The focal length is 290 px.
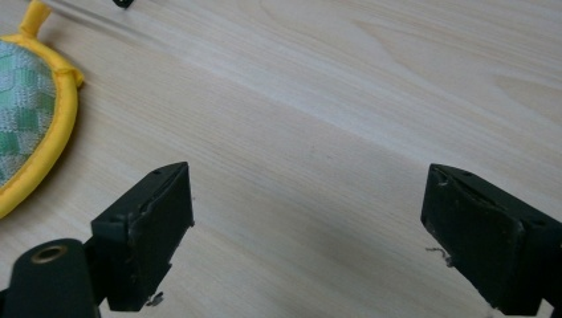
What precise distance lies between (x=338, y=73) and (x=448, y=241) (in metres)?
0.115

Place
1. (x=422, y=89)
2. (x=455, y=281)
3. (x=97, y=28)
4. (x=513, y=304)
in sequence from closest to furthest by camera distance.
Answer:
(x=513, y=304)
(x=455, y=281)
(x=422, y=89)
(x=97, y=28)

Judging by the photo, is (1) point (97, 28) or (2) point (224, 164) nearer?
(2) point (224, 164)

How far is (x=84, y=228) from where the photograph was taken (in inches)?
6.21

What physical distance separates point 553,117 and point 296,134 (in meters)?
0.134

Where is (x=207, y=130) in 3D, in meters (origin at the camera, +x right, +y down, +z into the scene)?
(-0.042, -0.016, 0.167)

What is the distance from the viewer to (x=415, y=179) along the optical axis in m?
0.147

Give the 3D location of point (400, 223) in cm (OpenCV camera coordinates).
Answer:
(6.0, 3.2, 14.2)

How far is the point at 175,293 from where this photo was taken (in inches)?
5.65

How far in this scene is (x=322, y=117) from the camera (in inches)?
6.37

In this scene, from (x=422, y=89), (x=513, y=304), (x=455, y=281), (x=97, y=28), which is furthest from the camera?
(x=97, y=28)

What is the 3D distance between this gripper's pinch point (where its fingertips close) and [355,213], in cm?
4.9

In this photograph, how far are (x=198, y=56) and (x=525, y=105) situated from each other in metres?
0.188

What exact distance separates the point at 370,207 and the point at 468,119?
0.072 m

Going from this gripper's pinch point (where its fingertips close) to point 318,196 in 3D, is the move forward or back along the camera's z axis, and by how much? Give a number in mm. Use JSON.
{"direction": "forward", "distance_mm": 38}

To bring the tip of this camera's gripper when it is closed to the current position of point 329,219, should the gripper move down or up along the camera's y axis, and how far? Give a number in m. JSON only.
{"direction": "down", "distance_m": 0.024}

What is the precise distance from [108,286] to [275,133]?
113 mm

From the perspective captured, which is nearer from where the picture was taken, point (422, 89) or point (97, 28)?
point (422, 89)

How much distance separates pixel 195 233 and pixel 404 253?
0.106 meters

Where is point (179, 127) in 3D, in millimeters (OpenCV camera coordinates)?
(-59, -18, 169)

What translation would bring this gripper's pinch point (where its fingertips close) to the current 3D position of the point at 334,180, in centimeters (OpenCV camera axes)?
(2.0, 0.5, 3.9)

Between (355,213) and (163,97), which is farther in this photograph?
(163,97)

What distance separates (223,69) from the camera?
177 mm

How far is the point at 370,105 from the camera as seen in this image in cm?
16.1

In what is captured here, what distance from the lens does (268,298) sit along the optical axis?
0.455 feet

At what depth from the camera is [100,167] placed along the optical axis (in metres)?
0.167

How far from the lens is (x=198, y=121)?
169 millimetres
